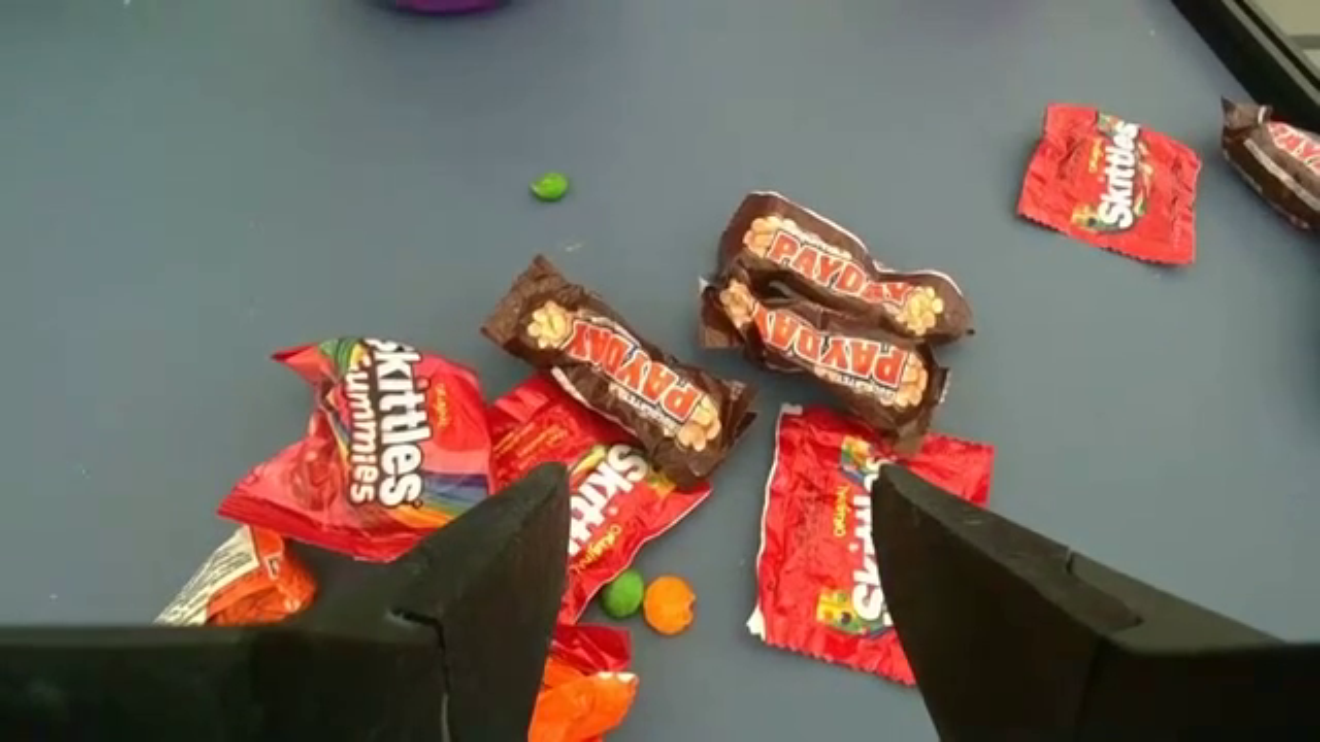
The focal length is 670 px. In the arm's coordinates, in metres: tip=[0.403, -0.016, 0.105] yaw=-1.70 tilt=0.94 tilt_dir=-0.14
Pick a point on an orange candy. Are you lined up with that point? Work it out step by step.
Orange candy: at (667, 604)
Spot straight below the gripper: (693, 634)
Gap right in the picture ≈ -0.008 m
Gap up in the picture ≈ 0.007 m
Picture right, in the arm's axes = (cos(yaw), sin(yaw)) = (cos(-1.70), sin(-1.70)) = (-0.129, -0.992)
Picture up, in the arm's axes = (-sin(yaw), cos(yaw)) = (0.992, -0.129)
Move = gap right × picture right + gap up × picture up = -0.008 × (-0.129, -0.992) + 0.007 × (0.992, -0.129) = (0.008, 0.007) m
New position = tip + move = (0.403, -0.016) + (0.008, 0.007) = (0.411, -0.009) m
Distance to move = √(0.008² + 0.007²) = 0.011 m
Lined up (within 0.02 m)? 0.011 < 0.02, so yes
